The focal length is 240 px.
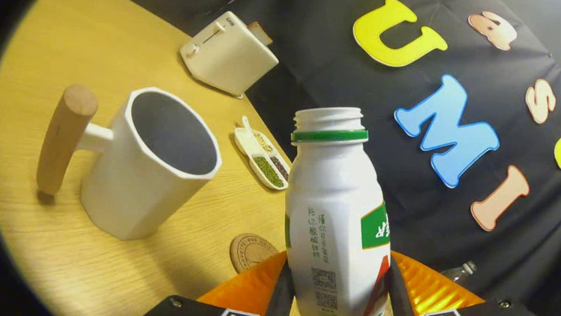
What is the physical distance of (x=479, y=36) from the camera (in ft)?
1.854

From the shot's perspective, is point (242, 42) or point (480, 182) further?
point (480, 182)

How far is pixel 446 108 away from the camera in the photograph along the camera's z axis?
0.639m

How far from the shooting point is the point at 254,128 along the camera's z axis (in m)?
0.613

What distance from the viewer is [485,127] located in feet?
1.959

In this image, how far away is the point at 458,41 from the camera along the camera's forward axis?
1.961 ft

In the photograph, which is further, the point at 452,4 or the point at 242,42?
the point at 452,4

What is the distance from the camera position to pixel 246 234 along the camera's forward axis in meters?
0.277

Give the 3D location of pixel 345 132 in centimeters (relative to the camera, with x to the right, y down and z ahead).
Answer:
(2.6, -1.2, 9.8)

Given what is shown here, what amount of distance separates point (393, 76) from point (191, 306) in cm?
81.3

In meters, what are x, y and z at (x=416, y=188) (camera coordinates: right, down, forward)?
(0.426, 0.113, 0.689)

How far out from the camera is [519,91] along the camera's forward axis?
1.751ft

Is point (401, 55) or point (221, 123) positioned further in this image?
point (401, 55)

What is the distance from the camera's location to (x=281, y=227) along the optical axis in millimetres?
355

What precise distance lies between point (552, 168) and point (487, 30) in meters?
0.695

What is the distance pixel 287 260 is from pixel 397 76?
0.758m

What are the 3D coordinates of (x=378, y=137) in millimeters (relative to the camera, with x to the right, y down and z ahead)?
(302, -75, 715)

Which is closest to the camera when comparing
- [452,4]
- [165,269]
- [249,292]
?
[249,292]

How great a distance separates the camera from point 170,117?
0.169 m

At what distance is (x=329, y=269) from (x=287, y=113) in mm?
731

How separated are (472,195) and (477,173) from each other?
0.092m

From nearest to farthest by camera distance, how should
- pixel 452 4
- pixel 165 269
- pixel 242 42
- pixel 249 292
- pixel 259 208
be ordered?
pixel 249 292 → pixel 165 269 → pixel 259 208 → pixel 242 42 → pixel 452 4

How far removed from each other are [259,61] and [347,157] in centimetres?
52.6
